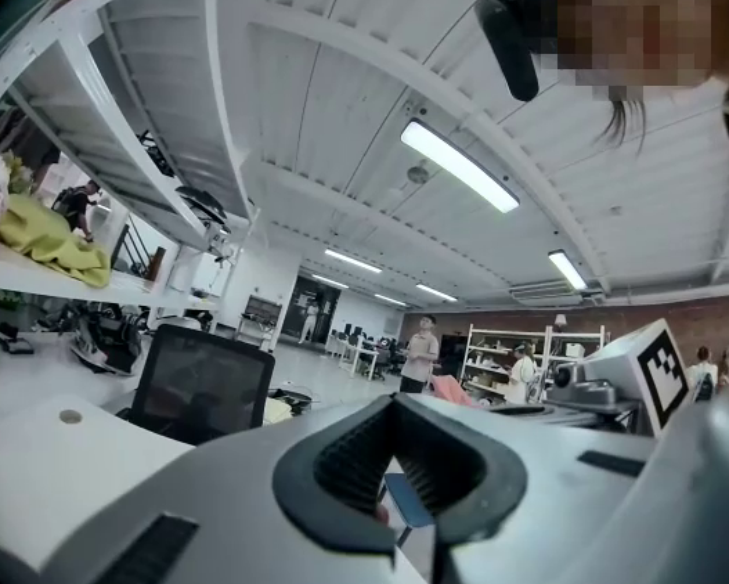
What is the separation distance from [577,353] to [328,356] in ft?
17.933

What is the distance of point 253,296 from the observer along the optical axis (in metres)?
4.651

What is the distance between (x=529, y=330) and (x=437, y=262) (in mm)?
2507

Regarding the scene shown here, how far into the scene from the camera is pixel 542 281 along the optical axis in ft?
10.261

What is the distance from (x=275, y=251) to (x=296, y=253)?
1.629 feet

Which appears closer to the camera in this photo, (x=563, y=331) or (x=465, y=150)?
(x=465, y=150)

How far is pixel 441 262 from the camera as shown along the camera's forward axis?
3847 millimetres

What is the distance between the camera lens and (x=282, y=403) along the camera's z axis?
1.552m

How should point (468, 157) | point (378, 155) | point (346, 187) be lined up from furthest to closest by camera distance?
point (346, 187)
point (378, 155)
point (468, 157)

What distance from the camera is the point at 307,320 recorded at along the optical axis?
205.56 inches

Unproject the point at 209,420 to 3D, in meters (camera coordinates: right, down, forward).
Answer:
(-0.560, 0.447, 0.595)

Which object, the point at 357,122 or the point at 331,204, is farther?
the point at 331,204

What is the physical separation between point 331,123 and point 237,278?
406.0 cm

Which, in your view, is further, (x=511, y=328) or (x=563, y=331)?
(x=511, y=328)

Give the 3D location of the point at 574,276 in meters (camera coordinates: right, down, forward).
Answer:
(2.835, -0.227, 2.034)

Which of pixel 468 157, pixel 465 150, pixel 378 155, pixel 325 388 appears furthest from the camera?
pixel 325 388

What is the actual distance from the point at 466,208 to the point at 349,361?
478.6 centimetres

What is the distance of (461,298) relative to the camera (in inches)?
191.47

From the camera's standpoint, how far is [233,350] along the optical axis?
751mm

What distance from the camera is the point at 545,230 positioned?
2.012 metres

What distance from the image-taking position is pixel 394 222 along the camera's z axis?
9.890ft

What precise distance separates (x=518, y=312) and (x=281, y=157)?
17.368ft

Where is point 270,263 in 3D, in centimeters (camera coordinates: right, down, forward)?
(-222.8, -66.7, 477.9)
